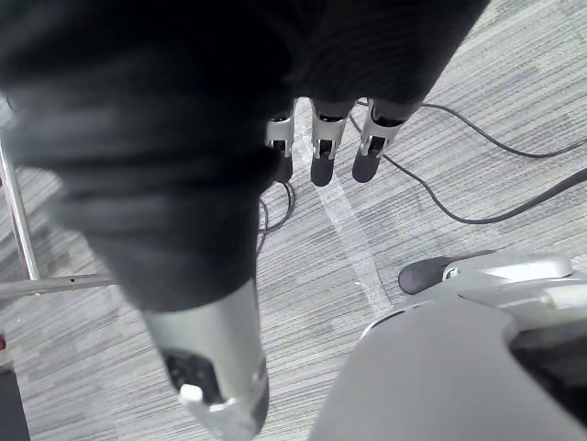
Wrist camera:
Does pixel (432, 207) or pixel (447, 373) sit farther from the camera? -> pixel (432, 207)
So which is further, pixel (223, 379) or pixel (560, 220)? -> pixel (560, 220)
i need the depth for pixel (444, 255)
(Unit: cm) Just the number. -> 54.9
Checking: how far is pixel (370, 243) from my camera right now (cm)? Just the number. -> 59.7
